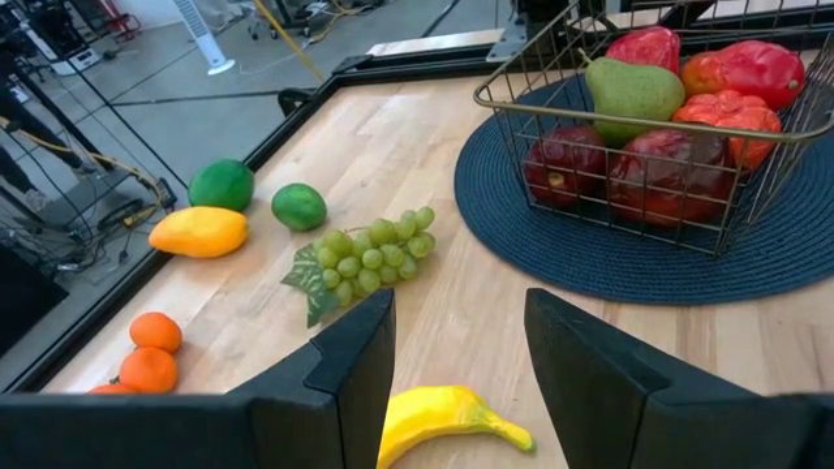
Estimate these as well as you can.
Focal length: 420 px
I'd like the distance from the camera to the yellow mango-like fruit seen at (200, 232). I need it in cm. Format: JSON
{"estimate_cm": 46}
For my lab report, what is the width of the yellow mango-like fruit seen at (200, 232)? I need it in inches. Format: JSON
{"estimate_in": 2}
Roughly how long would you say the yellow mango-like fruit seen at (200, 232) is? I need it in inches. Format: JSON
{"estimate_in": 4}
